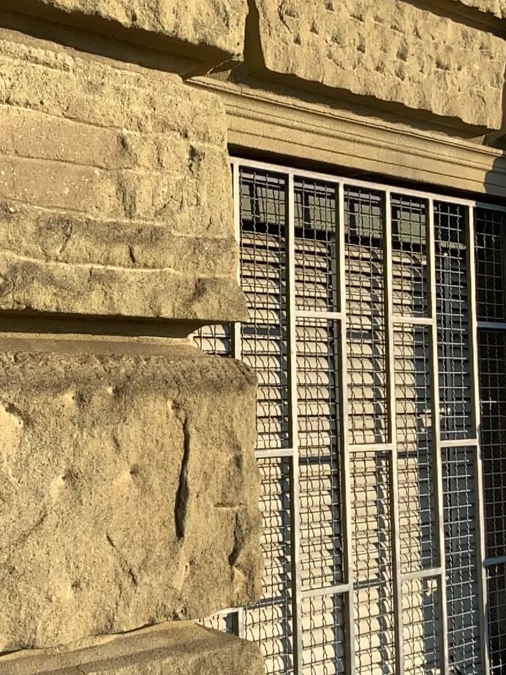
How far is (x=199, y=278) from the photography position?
1.69 m

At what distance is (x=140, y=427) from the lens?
1582 mm

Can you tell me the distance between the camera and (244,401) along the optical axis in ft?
5.78

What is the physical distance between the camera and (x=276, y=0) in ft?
7.78

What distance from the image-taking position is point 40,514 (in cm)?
145

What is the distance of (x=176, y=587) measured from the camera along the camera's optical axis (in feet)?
5.24

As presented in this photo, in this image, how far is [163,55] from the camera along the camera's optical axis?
203 centimetres

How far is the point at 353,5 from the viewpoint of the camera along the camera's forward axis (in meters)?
2.57

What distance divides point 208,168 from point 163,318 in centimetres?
29

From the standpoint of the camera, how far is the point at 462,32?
2.88 meters

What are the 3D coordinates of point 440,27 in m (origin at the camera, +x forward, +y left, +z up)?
(2.81, -0.54, 0.90)

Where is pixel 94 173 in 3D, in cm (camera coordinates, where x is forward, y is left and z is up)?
(159, 26, 27)

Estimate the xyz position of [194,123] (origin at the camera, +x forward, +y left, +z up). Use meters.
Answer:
(1.77, 0.11, 0.40)
